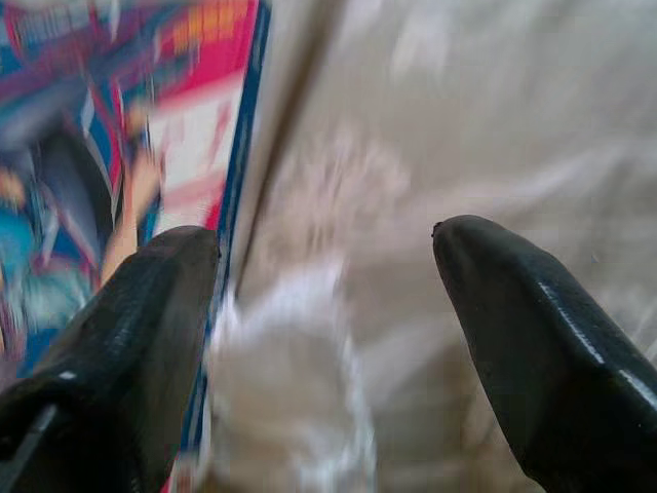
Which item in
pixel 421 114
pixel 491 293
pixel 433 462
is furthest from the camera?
pixel 421 114

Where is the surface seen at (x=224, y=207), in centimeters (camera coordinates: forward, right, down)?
(15.2, -3.8, -1.2)

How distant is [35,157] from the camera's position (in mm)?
172

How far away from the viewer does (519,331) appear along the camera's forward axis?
6.6cm

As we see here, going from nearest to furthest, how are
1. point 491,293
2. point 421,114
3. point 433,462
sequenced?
1. point 491,293
2. point 433,462
3. point 421,114

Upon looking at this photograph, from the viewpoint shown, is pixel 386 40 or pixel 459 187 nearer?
pixel 459 187

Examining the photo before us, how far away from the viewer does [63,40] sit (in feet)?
0.640

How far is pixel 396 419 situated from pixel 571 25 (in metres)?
0.152

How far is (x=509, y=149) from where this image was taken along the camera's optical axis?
140mm

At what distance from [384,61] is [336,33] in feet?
0.088

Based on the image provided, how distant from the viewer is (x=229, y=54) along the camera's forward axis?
176 mm

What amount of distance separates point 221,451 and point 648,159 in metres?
0.160

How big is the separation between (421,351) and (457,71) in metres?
0.104

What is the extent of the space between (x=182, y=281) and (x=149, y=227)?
0.093 m

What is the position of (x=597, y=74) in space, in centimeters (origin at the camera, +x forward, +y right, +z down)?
(14.2, 9.3, -5.8)

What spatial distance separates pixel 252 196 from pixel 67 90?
105mm

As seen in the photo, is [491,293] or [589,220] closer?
[491,293]

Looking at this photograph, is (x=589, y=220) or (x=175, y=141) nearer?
(x=589, y=220)

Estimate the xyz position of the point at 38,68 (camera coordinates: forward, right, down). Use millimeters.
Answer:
(190, -134, -80)

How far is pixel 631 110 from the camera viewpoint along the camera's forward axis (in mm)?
135

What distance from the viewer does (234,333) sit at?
0.137 meters

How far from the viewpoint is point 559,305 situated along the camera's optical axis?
61 millimetres

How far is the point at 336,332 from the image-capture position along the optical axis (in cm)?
13.2
